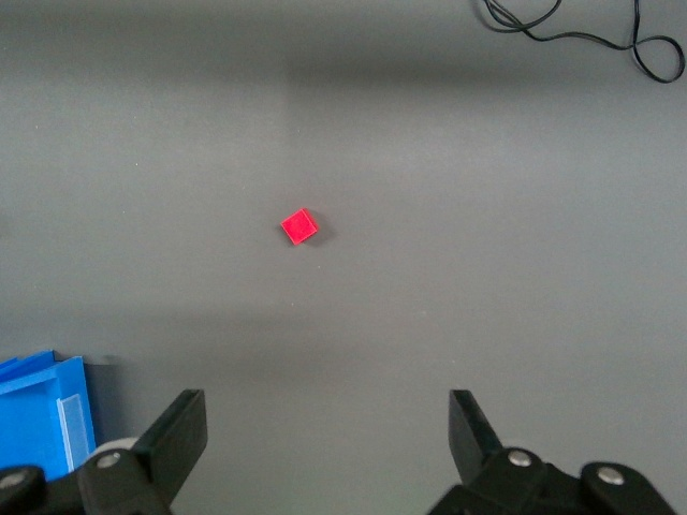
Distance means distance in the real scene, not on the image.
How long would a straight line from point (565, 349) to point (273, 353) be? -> about 43.8 centimeters
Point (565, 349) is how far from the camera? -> about 61.7 centimeters
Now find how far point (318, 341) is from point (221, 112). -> about 35.8 centimeters
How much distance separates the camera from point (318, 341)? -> about 62.3 centimeters
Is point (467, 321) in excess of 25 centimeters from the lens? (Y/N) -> Y
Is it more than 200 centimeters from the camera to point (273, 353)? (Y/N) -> N
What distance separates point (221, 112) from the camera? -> about 57.9 centimeters
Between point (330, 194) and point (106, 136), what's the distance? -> about 32.8 centimeters
